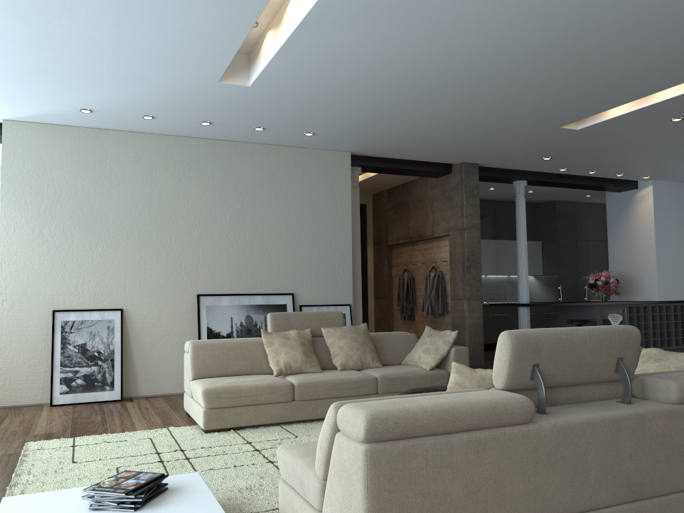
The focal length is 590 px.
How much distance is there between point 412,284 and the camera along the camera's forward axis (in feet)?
32.5

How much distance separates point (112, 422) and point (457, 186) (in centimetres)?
563

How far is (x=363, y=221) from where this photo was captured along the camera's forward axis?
11098mm

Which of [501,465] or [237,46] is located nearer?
[501,465]

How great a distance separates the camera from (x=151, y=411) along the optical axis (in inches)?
228

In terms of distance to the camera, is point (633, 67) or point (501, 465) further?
point (633, 67)

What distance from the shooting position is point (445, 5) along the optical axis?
390 centimetres

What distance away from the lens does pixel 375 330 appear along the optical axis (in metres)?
11.0

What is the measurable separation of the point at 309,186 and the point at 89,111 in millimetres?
2714

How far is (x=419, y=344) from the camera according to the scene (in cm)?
595

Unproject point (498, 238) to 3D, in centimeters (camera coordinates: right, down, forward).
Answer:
(318, -37, 1204)

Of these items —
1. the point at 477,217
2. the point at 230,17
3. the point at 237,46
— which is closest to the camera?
the point at 230,17

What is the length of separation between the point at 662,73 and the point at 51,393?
6579 millimetres

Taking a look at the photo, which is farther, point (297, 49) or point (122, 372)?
point (122, 372)

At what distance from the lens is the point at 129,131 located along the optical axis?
6.73 metres

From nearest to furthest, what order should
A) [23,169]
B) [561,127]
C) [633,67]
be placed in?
1. [633,67]
2. [23,169]
3. [561,127]

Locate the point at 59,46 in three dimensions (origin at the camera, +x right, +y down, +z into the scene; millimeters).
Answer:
(-2124, -1578, 4448)

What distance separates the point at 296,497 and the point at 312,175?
212 inches

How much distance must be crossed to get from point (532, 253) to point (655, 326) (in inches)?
116

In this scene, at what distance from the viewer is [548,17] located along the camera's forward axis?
4.09 m

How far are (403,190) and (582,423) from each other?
7934 millimetres

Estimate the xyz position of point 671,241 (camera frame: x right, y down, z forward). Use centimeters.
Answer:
(567, -26, 1020)

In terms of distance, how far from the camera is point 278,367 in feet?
17.4
